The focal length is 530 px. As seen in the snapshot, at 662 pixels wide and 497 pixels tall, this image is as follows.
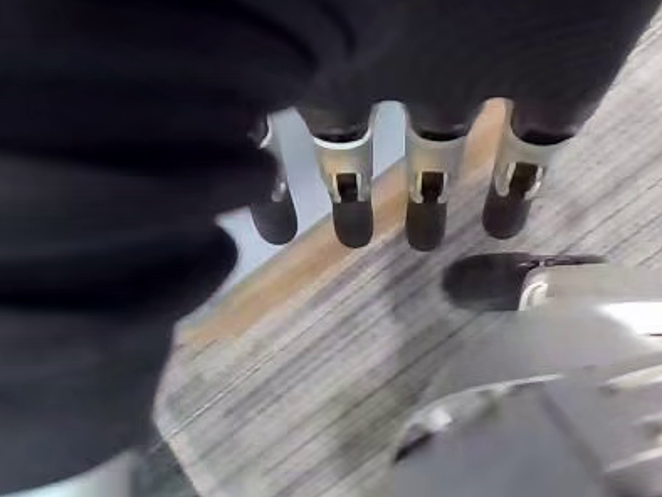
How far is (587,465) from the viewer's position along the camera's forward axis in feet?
0.46

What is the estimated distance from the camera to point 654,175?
1.699 ft

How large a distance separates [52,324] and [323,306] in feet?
1.94

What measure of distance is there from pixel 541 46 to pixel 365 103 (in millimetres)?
33

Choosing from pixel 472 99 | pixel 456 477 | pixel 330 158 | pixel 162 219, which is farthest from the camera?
pixel 456 477

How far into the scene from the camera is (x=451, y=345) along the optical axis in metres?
0.60

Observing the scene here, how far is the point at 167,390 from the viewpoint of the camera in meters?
0.74

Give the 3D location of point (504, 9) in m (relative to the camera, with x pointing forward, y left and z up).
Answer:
(0.077, -0.025, 0.034)

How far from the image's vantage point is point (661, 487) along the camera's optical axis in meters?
0.12

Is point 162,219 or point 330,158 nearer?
point 162,219

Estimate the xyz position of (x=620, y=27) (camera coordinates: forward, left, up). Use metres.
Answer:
(0.084, -0.046, 0.035)

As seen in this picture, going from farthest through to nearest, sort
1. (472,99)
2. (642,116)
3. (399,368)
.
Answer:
1. (399,368)
2. (642,116)
3. (472,99)

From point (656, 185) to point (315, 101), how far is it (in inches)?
21.04

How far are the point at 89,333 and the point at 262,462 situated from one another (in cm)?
68.7

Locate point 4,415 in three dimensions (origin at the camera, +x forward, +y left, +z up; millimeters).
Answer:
(67, 40, -20)

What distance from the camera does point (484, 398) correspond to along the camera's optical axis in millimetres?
181

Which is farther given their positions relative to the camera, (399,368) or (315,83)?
(399,368)

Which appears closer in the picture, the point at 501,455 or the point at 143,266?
the point at 143,266

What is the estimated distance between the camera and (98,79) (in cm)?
5.4

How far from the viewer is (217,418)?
713 mm

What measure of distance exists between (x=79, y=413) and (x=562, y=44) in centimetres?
9.0

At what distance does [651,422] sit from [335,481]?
0.58 meters

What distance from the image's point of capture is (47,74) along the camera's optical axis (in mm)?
52
